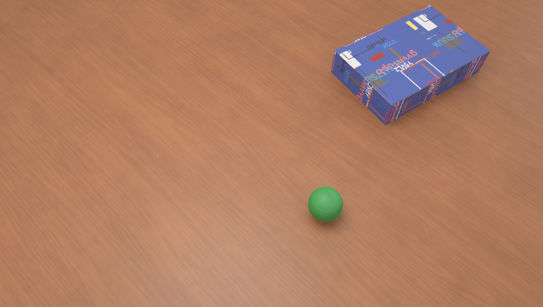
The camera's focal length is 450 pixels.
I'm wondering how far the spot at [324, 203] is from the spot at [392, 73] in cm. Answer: 21.7 cm.
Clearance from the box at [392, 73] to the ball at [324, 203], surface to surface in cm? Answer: 13.8 cm.
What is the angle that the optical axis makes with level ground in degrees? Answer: 56°.
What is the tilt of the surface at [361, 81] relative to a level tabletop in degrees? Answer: 89°.
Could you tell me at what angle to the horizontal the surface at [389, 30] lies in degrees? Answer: 0°.
